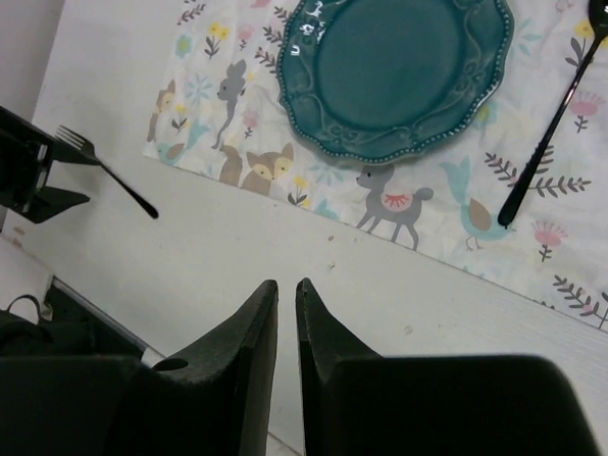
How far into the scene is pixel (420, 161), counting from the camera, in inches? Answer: 13.7
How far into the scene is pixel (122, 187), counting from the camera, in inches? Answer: 20.2
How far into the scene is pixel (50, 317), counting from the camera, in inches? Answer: 22.2
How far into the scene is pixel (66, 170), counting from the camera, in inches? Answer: 22.4
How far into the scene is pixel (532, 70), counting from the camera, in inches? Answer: 12.5
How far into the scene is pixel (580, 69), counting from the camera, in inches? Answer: 11.8
